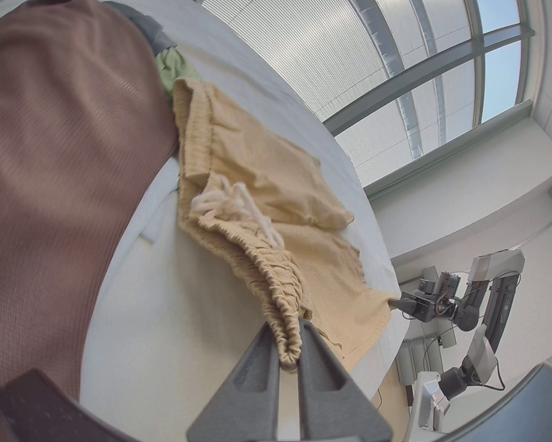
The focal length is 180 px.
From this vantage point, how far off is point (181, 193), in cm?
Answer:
16.2 cm
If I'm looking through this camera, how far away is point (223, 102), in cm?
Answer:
21.5 cm
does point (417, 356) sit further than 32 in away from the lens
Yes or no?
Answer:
yes
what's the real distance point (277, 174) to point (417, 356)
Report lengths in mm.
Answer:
2613 mm
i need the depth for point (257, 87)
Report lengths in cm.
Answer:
45.6 cm
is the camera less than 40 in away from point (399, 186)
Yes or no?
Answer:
no
